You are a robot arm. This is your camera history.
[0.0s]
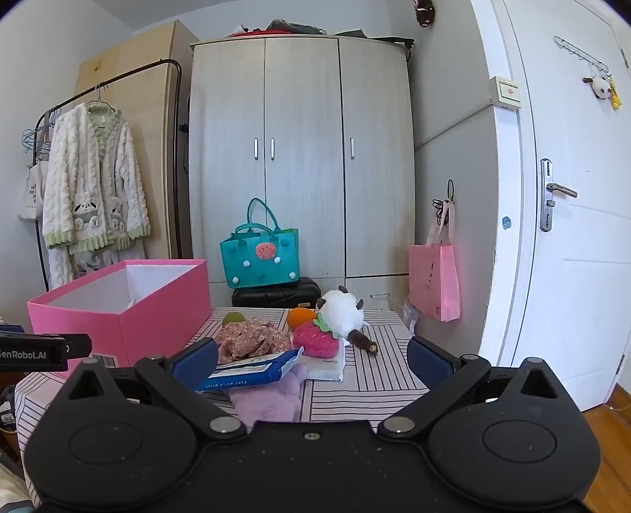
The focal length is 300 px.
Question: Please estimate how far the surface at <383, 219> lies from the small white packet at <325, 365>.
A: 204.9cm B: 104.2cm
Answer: B

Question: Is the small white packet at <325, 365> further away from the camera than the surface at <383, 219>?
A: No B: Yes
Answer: A

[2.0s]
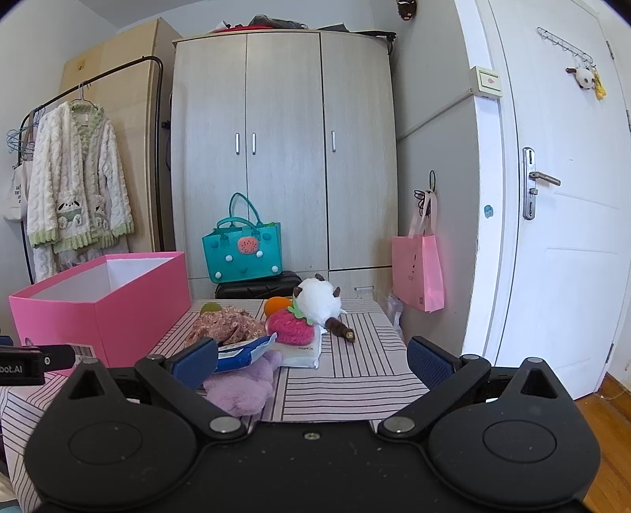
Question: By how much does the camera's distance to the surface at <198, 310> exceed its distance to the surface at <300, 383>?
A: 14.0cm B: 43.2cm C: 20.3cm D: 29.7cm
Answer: C

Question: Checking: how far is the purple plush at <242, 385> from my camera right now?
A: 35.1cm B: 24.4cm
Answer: B

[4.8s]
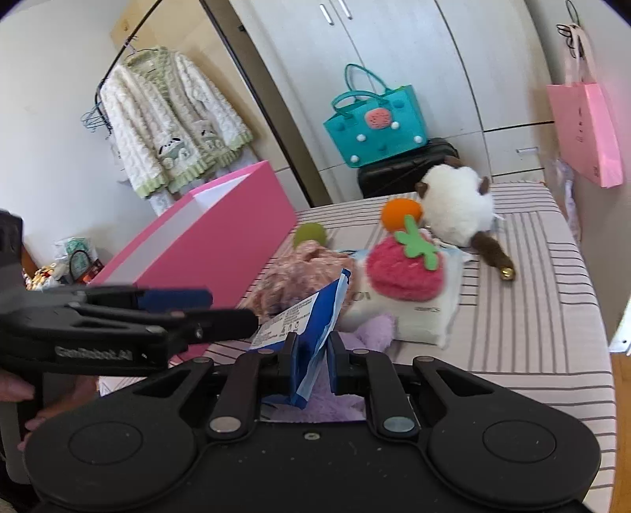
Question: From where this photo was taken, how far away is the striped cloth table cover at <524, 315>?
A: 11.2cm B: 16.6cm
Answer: B

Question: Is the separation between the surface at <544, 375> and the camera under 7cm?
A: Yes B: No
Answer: B

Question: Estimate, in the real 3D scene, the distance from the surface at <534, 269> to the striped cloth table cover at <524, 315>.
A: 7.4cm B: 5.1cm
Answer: B

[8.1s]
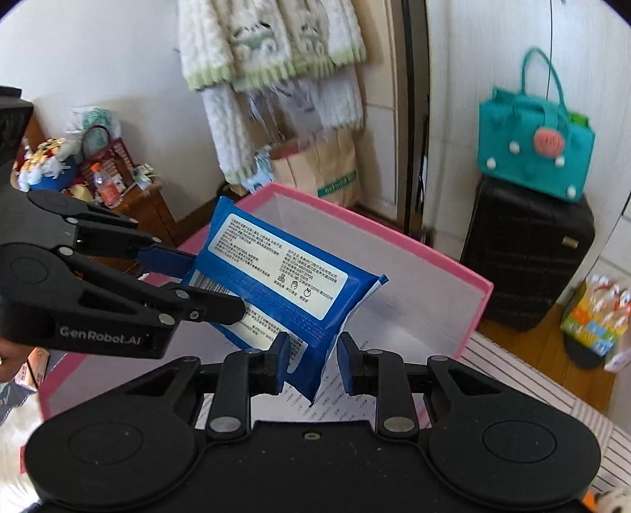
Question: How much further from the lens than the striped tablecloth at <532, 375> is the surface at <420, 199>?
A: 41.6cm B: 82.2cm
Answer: B

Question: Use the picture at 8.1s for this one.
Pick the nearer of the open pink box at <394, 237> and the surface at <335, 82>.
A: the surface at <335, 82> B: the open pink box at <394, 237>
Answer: B

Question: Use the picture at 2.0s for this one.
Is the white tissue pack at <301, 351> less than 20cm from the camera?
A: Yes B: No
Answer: B

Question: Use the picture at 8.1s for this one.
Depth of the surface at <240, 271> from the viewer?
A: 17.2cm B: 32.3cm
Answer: A

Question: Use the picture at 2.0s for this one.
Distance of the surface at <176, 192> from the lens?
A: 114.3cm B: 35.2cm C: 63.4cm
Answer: A

